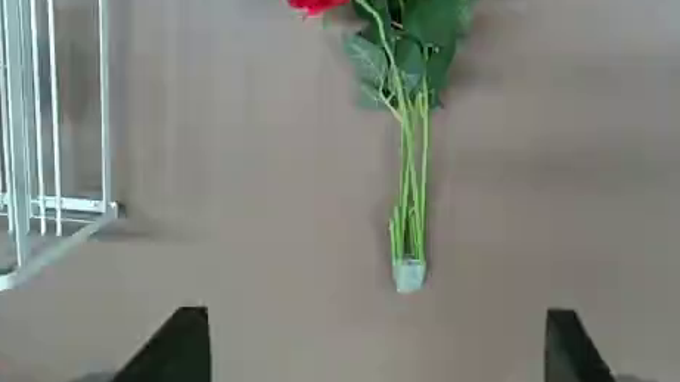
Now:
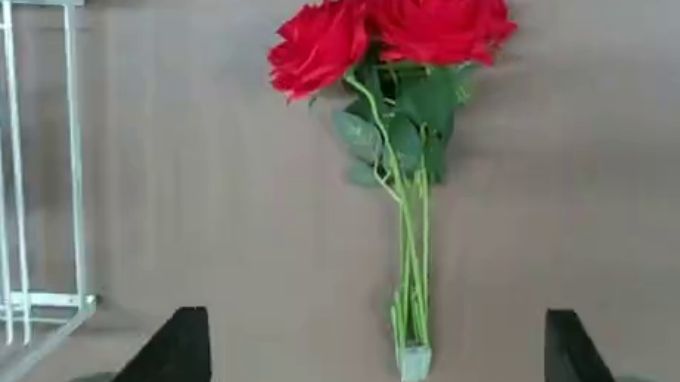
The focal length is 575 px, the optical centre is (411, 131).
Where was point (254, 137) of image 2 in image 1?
[269, 59]
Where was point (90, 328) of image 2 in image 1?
[114, 231]
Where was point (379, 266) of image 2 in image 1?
[382, 184]
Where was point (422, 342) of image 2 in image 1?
[417, 256]
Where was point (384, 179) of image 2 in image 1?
[388, 99]
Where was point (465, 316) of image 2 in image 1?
[460, 234]
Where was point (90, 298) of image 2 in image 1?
[113, 205]
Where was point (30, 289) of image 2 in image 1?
[61, 194]
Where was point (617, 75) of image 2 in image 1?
[613, 12]
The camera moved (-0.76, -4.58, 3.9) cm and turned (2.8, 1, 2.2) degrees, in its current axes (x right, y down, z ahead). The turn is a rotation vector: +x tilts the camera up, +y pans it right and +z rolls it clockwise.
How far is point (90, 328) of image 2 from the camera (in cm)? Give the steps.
Same point in image 1: (114, 231)
Lens distortion: small
Without the rotation = (114, 231) rotated by (-2.8, -1, -2.2) degrees = (103, 273)
Disparity in y = 273 - 328 = -55 px
Pixels from centre = 273 - 131 = 142 px
Depth = (focal length × move down - pixels from centre × move ahead) / disparity = (575 × (-4.58) - 142 × 3.9) / (-55) = (-2633.5 - 553.8) / (-55) = -3187.3 / (-55) = 58.0 cm
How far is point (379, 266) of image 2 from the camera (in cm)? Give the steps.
Same point in image 1: (382, 184)
Lens distortion: small
Without the rotation = (382, 184) rotated by (-2.8, -1, -2.2) degrees = (374, 214)
Disparity in y = 214 - 266 = -52 px
Pixels from centre = 214 - 131 = 83 px
Depth = (focal length × move down - pixels from centre × move ahead) / disparity = (575 × (-4.58) - 83 × 3.9) / (-52) = (-2633.5 - 323.7) / (-52) = -2957.2 / (-52) = 56.9 cm
